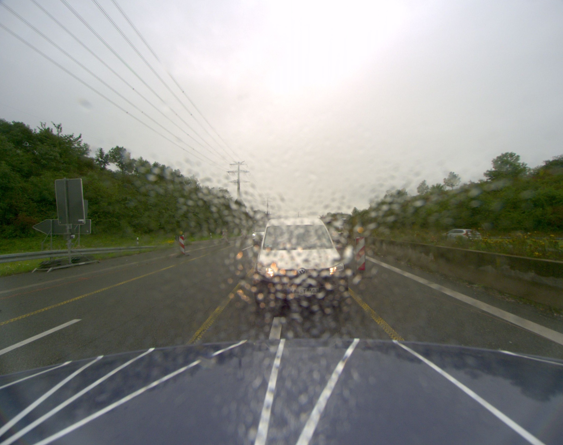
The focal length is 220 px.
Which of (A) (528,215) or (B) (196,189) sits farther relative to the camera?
(B) (196,189)

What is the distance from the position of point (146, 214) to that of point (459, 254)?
3540 cm

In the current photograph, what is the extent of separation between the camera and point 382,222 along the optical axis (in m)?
77.3

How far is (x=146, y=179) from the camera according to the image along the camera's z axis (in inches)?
1709

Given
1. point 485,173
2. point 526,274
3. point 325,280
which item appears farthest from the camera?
point 485,173

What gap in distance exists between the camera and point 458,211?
47.1 meters

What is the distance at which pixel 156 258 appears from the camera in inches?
503

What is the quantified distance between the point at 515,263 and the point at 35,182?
35.6 m

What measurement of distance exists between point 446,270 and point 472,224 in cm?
5001

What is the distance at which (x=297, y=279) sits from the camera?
361 centimetres

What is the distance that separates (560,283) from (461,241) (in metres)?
3.51

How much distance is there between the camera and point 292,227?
18.0ft

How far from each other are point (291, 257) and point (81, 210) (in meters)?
10.5

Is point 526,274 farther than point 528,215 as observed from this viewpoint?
No

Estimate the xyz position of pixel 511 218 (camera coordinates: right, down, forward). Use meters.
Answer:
(41.30, -0.72, 38.93)

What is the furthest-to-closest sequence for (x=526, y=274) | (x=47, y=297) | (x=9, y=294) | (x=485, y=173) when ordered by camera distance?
(x=485, y=173), (x=9, y=294), (x=47, y=297), (x=526, y=274)

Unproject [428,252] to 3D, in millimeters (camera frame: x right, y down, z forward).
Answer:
(4963, 1013, 7306)

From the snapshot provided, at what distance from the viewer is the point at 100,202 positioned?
27453 mm

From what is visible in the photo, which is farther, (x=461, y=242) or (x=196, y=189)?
(x=196, y=189)

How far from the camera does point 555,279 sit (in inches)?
144

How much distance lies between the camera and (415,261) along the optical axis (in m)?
7.99

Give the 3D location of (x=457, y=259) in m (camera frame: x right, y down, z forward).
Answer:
(4.87, 1.04, 5.99)

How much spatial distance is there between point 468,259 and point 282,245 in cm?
484
